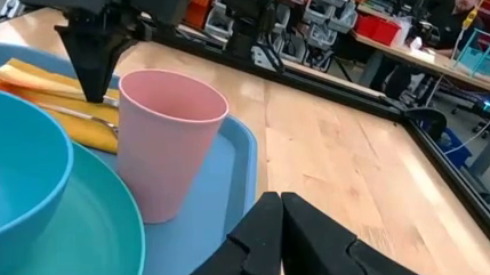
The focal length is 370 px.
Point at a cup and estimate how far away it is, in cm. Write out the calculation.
Pixel: (175, 100)
Edge pixels: (128, 186), (184, 75)
Size in the image = sqrt((184 - 128)^2 + (186 - 75)^2) = 124 px
Actual size ≈ 9.7 cm
Distance = focal length * actual size / size in the image = 370 * 9.7 / 124 = 28.9 cm
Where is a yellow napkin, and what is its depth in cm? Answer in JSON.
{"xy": [91, 134], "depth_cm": 35.5}
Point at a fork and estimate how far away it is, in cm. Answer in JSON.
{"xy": [69, 112], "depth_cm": 36.9}
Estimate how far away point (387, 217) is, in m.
0.442
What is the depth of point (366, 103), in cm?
74.7
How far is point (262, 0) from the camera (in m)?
0.649
